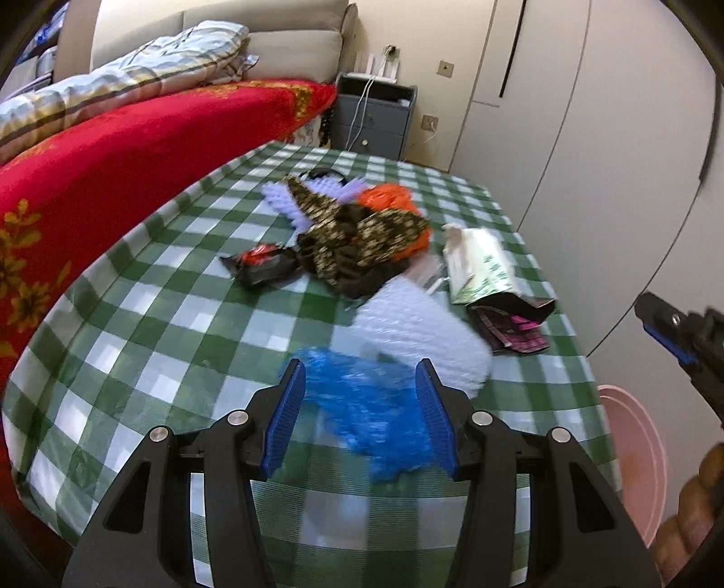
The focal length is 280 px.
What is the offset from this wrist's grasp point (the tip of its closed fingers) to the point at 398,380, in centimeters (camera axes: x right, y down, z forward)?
(2.0, 1.1, 1.5)

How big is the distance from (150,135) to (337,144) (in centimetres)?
99.5

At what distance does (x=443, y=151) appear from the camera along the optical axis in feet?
4.52

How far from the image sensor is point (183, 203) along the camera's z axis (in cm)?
27.0

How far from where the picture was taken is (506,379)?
0.18m

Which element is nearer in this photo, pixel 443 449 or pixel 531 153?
pixel 443 449

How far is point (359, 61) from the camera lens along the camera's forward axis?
41.66 inches

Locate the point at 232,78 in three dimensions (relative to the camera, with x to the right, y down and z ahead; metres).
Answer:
(-0.528, -0.883, 0.788)

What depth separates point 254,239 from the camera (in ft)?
0.84

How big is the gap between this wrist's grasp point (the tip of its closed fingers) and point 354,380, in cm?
1.4

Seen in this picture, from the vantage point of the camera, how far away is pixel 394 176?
1.501 ft

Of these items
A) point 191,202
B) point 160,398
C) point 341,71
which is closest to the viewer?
point 160,398

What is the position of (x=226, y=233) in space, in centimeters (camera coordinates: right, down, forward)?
(-13.8, -6.2, 25.5)

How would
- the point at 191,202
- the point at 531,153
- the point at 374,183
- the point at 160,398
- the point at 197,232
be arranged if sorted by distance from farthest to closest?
1. the point at 531,153
2. the point at 374,183
3. the point at 191,202
4. the point at 197,232
5. the point at 160,398

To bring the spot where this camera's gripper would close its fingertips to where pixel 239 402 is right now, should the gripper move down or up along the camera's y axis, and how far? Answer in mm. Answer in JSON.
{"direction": "down", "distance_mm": 27}

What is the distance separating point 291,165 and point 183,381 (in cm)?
39.6

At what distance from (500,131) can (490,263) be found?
2.970ft

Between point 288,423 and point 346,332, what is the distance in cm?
10.9

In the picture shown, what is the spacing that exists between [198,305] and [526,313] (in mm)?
259

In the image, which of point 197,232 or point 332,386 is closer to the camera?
point 332,386

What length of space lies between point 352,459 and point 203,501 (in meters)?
0.09

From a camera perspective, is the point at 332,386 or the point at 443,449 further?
the point at 332,386

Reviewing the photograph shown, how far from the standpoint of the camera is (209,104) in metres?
0.31

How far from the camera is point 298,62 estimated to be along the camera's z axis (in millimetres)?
840

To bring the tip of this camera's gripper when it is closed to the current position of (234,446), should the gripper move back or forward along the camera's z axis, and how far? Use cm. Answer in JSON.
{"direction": "back", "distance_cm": 6.8}

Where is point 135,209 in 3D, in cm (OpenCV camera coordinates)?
(-23.0, -8.7, 20.3)

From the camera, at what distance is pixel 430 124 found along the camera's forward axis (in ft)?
4.20
